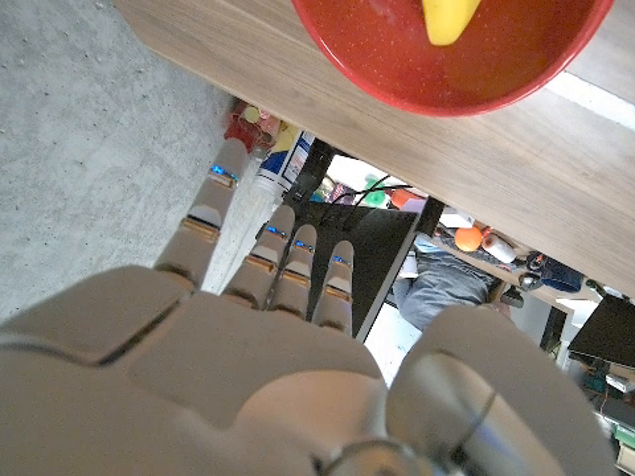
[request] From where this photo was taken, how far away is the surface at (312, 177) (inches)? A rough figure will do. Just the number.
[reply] 22
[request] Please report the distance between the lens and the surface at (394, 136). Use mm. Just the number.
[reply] 356
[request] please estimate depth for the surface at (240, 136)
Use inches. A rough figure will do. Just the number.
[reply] 30
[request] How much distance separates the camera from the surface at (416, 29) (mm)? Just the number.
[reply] 206
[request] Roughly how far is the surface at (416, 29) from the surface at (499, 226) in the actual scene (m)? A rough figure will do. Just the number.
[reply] 0.33
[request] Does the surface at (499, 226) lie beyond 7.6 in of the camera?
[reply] Yes.
